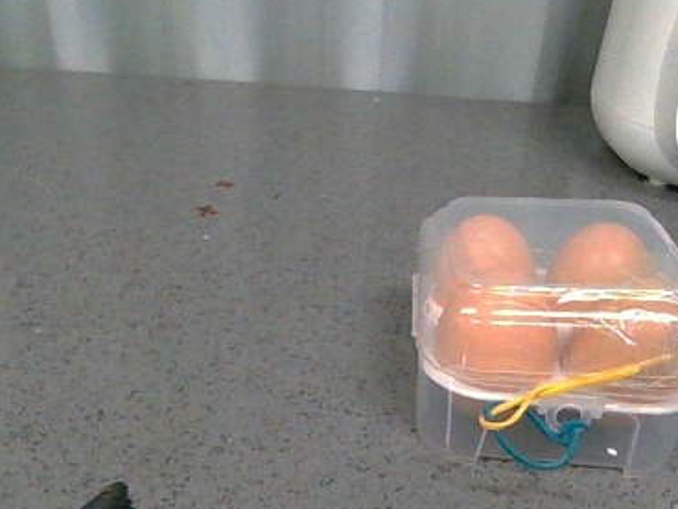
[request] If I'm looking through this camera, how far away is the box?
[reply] Close to 24 centimetres.
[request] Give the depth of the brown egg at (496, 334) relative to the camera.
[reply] Roughly 24 centimetres.
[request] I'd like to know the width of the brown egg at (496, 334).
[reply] Somewhere near 4 centimetres.
